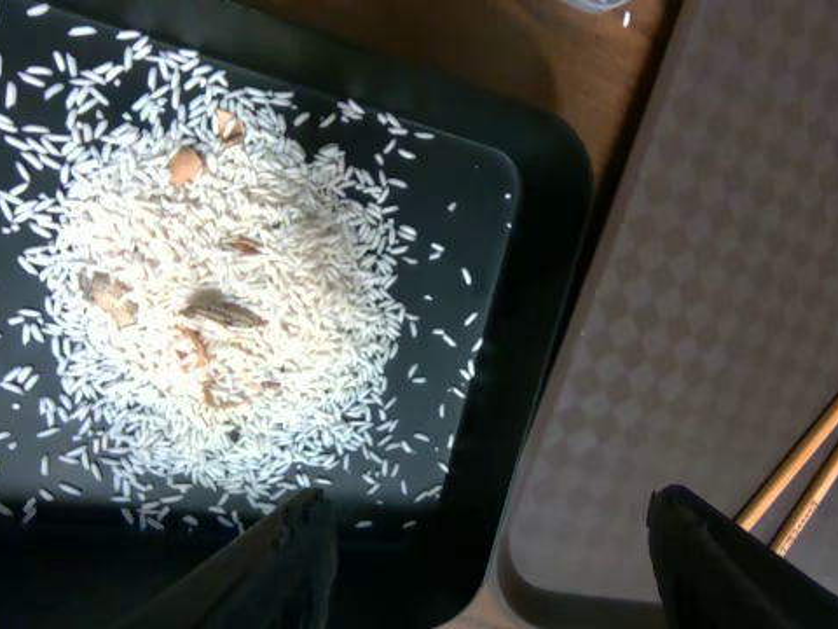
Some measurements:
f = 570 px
Query: The black tray at (x=411, y=575), left of the hand or right of it?
Result: Left.
Query: Vertically, in the tool's frame, how far is it from the tool tip's line to the black tray at (x=411, y=575)?
Result: Down by 12.1 cm.
